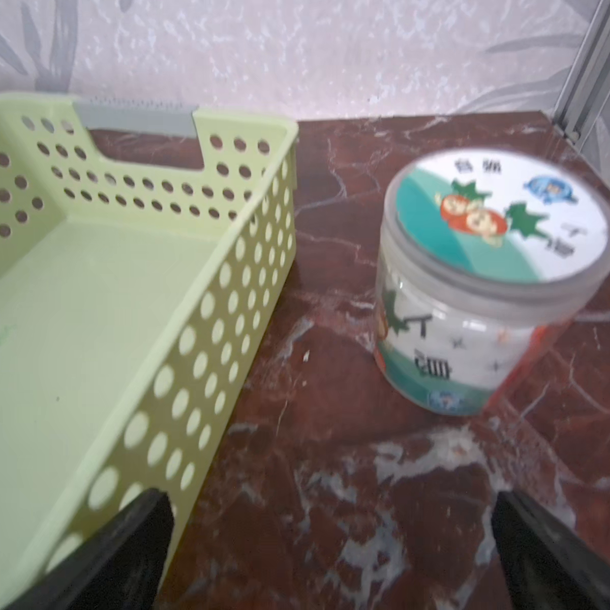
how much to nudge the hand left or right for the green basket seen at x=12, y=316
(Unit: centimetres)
20.0 cm to the left, more or less.

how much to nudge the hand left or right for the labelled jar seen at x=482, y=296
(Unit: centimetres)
4.8 cm to the right to line up with the labelled jar seen at x=482, y=296.

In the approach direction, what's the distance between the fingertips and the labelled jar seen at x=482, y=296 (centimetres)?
3.9 cm forward.

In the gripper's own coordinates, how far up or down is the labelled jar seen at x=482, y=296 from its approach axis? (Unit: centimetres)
The up/down offset of the labelled jar seen at x=482, y=296 from the tool axis, in the tool frame, is 4.1 cm up.

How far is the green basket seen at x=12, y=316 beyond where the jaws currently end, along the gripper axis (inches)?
Around 4.9 in forward.

